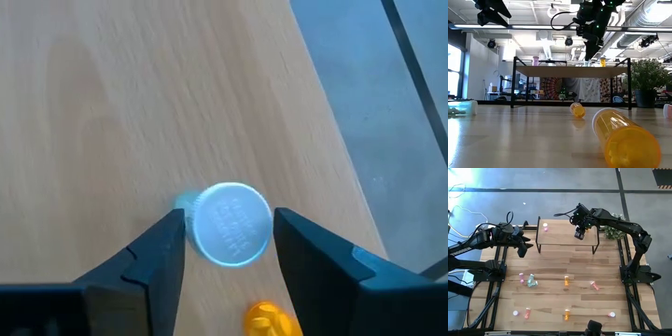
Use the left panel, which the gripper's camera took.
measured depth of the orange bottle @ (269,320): 0.153 m
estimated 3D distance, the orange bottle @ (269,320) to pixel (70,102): 0.144 m
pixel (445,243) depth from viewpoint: 1.511 m
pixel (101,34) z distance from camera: 0.141 m
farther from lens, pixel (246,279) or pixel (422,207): Pixel (422,207)
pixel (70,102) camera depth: 0.136 m
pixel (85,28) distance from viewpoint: 0.139 m
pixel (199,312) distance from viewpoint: 0.147 m
